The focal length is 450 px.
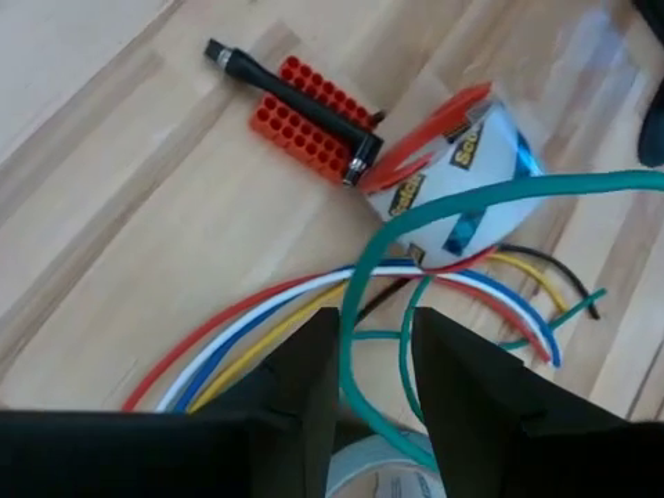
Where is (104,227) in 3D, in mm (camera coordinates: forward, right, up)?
(216, -111, 10)

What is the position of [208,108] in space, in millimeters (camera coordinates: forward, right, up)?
(242, -67, 76)

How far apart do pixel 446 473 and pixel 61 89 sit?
0.762ft

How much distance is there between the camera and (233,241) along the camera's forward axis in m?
0.242

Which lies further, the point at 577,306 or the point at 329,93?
the point at 577,306

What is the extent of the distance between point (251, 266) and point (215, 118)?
3.26 inches

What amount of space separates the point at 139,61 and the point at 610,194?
14.72 inches

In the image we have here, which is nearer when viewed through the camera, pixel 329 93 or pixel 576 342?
pixel 329 93

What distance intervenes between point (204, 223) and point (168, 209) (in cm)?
1.9

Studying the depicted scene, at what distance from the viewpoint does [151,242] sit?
224mm

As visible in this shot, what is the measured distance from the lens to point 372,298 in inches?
10.79

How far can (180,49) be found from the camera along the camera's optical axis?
23.8cm

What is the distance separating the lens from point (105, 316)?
0.213 meters

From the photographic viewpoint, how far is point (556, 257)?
0.346 m

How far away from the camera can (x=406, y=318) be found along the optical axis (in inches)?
11.06

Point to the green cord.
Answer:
[486,194]

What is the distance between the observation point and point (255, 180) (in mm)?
250

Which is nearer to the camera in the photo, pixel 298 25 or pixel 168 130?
pixel 168 130
